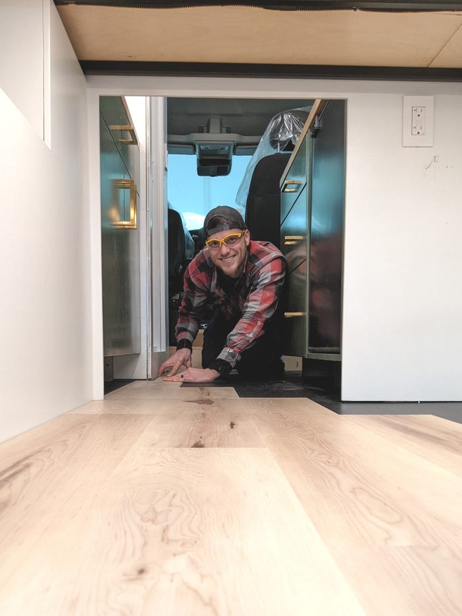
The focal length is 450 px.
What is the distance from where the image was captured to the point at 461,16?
1220mm

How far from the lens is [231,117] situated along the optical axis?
16.2 feet

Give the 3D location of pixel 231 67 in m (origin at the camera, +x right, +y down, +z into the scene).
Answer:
(0.00, -0.80, 1.49)

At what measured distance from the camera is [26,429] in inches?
37.8

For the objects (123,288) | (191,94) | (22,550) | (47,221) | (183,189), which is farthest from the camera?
(183,189)

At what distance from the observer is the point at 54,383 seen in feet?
3.74

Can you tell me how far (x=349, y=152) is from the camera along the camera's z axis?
1.52 m

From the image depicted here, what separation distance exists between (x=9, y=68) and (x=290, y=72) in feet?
2.84

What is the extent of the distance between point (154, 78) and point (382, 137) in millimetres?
796

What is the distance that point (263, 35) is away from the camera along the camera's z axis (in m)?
1.30

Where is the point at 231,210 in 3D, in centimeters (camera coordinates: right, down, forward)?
(0, -49, 228)

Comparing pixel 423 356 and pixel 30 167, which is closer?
pixel 30 167

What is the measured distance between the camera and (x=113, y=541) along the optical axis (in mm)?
465

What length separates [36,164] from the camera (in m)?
1.04

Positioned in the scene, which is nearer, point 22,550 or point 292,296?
point 22,550

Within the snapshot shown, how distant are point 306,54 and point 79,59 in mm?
728

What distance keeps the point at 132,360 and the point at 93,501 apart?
68.3 inches

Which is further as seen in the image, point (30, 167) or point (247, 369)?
point (247, 369)

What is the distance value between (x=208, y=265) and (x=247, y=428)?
1.54m

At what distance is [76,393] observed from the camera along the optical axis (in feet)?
4.40

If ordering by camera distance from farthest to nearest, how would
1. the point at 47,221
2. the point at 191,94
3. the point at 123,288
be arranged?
the point at 123,288 → the point at 191,94 → the point at 47,221

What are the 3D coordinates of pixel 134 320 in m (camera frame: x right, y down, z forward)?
(-0.47, 0.06, 2.16)

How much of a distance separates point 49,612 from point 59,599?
0.02 meters
